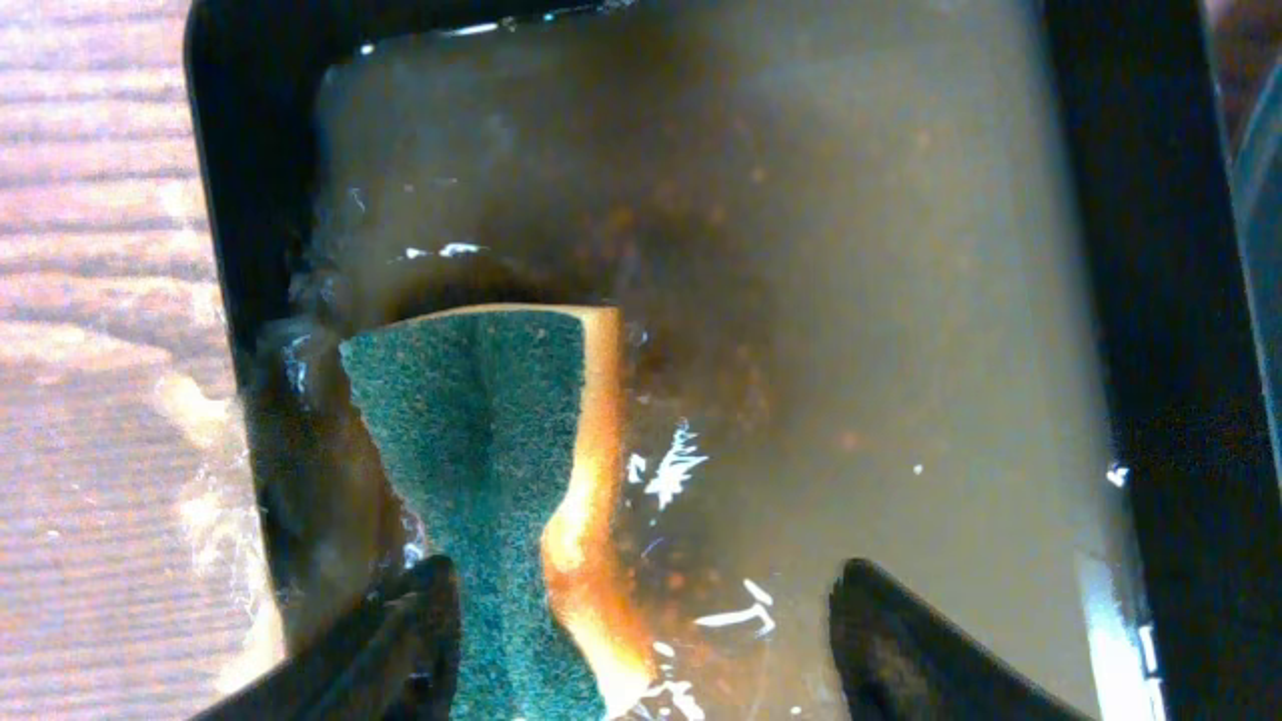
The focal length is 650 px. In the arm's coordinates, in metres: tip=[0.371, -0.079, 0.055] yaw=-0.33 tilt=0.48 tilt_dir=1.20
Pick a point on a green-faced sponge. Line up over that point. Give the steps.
Green-faced sponge: at (487, 397)
Spot straight below the gripper: (638, 512)
Gap right in the picture ≈ -0.030 m
Gap up in the picture ≈ 0.028 m
Picture right, in the arm's axes = (cos(yaw), sin(yaw)) = (cos(-0.33), sin(-0.33)) = (0.946, -0.324)
Picture up, in the arm's axes = (-sin(yaw), cos(yaw)) = (0.324, 0.946)
Move = gap right * picture right + gap up * picture up = -0.030 * (0.946, -0.324) + 0.028 * (0.324, 0.946) = (-0.019, 0.036) m
Goal = tip + move = (0.371, -0.079) + (-0.019, 0.036) = (0.352, -0.043) m
Length of the move = sqrt((-0.019)^2 + 0.036^2) = 0.041 m
Lined up before the move (within 0.02 m)? 0.041 >= 0.02, so no
